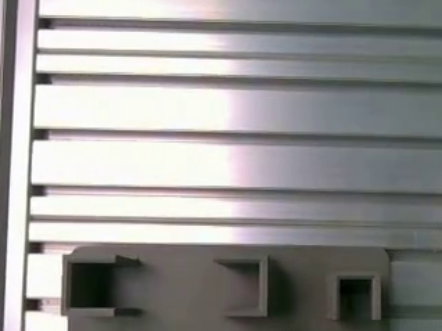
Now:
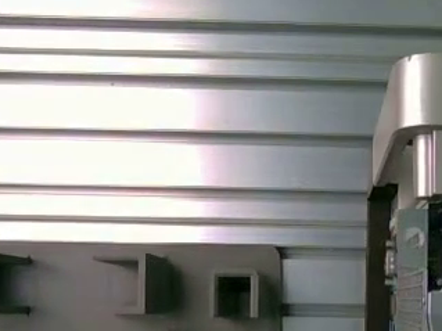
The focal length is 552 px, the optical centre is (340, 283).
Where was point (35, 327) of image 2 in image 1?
[147, 330]
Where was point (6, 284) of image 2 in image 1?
[114, 286]
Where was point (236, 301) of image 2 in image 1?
[349, 303]
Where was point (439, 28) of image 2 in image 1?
out of view
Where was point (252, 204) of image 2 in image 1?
[360, 206]
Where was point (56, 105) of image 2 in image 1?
[163, 108]
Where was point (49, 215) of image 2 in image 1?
[156, 217]
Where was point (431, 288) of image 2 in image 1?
out of view
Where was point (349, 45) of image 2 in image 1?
out of view
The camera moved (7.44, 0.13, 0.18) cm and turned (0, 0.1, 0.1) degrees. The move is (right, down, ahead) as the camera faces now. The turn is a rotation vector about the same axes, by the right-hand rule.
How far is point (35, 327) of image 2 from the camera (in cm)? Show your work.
In image 1: (147, 330)
Lens distortion: small
Without the rotation = (147, 330) rotated by (0, -0.1, -0.1) degrees = (146, 330)
Shift in x = 146 - 35 = 111 px
Pixels from centre = 146 - 340 = -194 px
Depth = (focal length × move right - pixels from centre × move ahead) / shift = (552 × 7.44 - (-194) × 0.18) / 111 = (4106.88 - (-34.92)) / 111 = 4141.8 / 111 = 37.3 cm
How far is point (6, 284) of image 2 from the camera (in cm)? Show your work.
In image 1: (114, 286)
Lens distortion: too large to triangulate
Depth ≈ 37.3 cm
